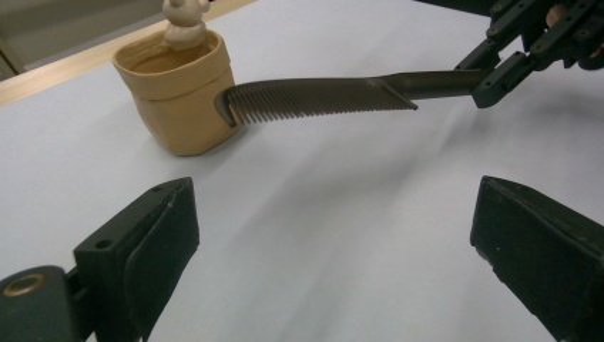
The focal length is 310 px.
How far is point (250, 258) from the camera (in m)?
0.196
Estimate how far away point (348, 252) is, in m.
0.199
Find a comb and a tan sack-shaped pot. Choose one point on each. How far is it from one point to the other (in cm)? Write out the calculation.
Comb: at (262, 101), depth ≈ 17.5 cm
Tan sack-shaped pot: at (174, 80), depth ≈ 20.3 cm
Gap across the image ≈ 6.5 cm
Depth gap = 20.3 - 17.5 = 2.8 cm
Straight-line distance = √(gap across the image² + depth gap²) = √(6.5² + 2.8²) = 7.1 cm
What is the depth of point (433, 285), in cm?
18.5
